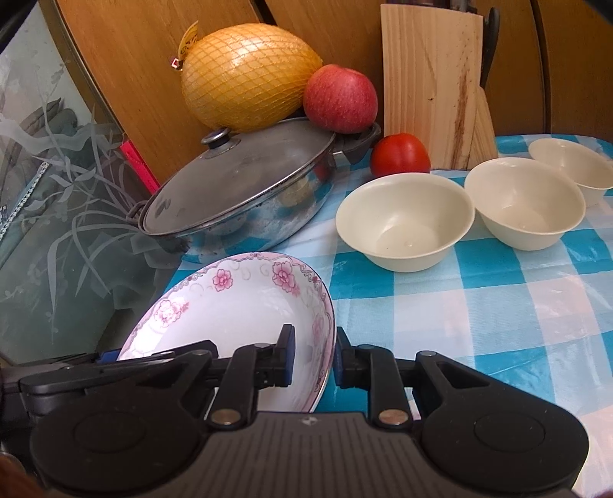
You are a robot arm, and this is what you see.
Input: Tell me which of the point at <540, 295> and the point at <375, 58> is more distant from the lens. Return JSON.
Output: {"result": "point at <375, 58>"}
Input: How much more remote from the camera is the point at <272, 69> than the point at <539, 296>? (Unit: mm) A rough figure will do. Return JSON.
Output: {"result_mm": 80}
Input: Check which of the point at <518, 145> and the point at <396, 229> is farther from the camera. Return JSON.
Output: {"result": "point at <518, 145>"}
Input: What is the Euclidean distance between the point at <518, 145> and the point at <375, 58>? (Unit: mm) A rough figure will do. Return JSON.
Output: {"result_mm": 235}
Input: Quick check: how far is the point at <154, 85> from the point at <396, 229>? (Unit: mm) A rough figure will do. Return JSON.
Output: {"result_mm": 474}
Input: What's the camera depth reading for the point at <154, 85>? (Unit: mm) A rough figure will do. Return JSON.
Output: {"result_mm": 378}
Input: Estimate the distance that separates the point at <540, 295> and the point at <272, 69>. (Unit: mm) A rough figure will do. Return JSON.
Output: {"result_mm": 321}
